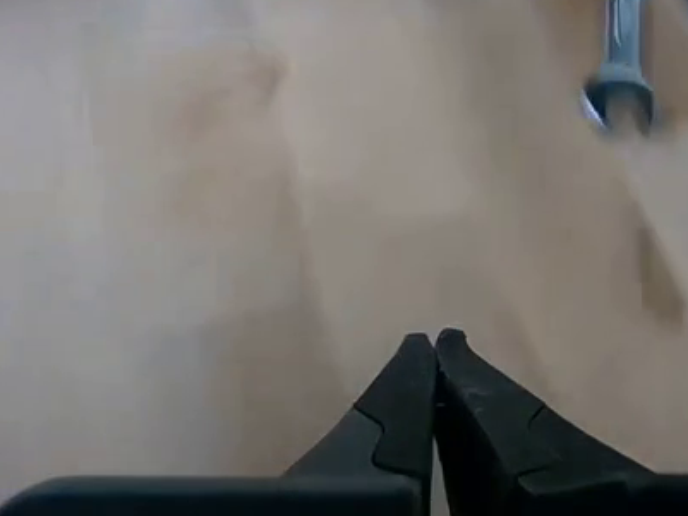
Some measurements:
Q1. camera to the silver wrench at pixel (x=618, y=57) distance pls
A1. 6.3 inches from the camera.

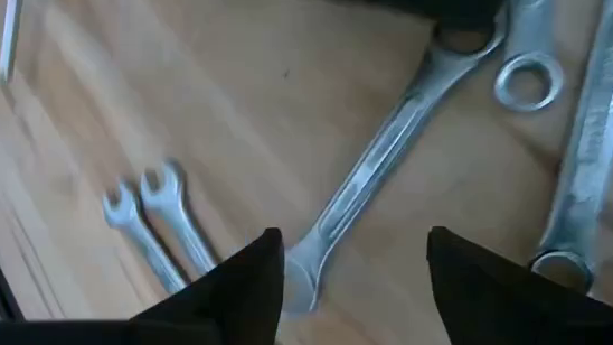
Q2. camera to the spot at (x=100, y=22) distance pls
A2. 7.6 inches from the camera.

